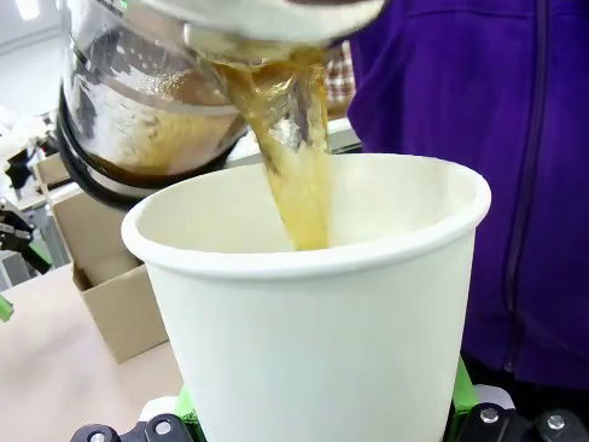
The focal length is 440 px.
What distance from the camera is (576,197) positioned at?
0.733 ft

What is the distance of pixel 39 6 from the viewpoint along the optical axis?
152.18 inches

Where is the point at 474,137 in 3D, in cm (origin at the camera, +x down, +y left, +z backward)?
(-5.6, -11.8, -27.1)

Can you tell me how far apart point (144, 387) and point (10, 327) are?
0.348 m

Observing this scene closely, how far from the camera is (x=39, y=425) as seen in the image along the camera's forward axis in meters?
0.344

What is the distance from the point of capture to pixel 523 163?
0.803ft

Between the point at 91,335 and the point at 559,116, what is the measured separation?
53.6 centimetres

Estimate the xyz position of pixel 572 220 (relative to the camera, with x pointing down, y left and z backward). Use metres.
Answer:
(-0.002, -0.167, -0.229)

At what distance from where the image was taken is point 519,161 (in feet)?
0.809

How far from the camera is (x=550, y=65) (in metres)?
0.214

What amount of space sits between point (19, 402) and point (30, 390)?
0.021 m

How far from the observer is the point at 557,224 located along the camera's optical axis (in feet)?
0.781

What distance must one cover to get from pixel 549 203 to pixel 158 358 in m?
0.382

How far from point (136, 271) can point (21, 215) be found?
0.182 metres

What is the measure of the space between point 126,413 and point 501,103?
0.386 metres

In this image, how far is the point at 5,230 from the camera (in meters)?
0.423

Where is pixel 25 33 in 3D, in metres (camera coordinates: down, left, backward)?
(-2.505, 3.517, -4.667)

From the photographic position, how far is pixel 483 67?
251 millimetres
